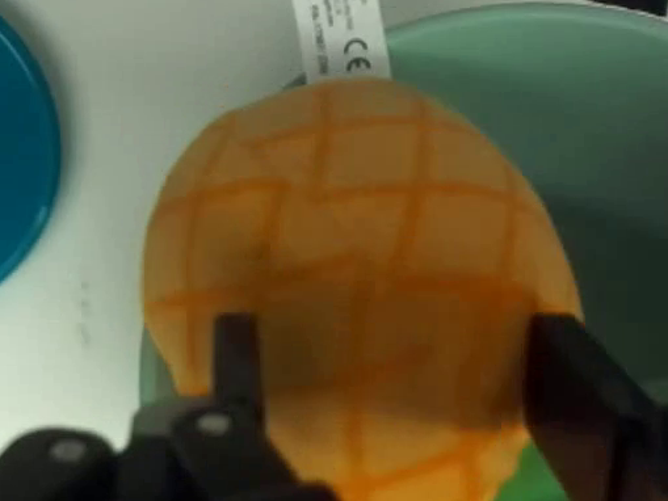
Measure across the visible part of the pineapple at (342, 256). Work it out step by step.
Physical size ≈ 7.6 cm
Endpoints: (192, 142), (521, 394)
Size in the image = √((521 − 192)² + (394 − 142)²) = 414 px
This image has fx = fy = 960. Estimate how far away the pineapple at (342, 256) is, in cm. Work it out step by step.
Distance from the camera = focal length × physical size / size in the image = 960 × 7.6 / 414 = 17.6 cm
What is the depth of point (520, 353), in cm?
16.7
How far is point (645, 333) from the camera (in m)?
0.276
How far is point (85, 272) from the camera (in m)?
0.287
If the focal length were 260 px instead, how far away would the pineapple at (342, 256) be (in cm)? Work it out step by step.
Distance from the camera = focal length × physical size / size in the image = 260 × 7.6 / 414 = 4.8 cm
